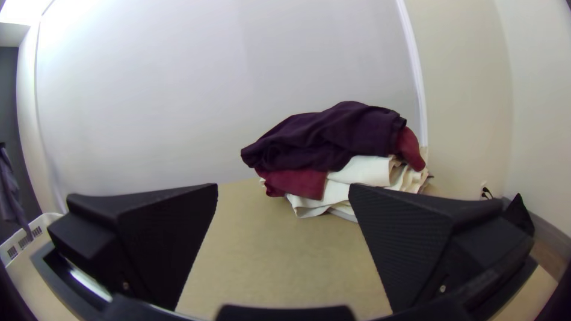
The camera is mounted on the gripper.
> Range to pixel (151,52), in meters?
0.512 meters
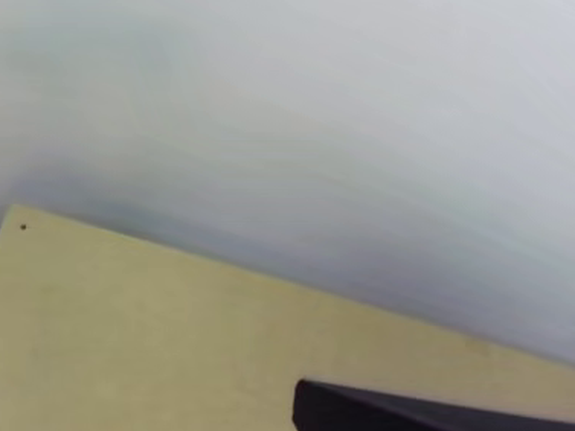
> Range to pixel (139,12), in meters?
0.425 meters
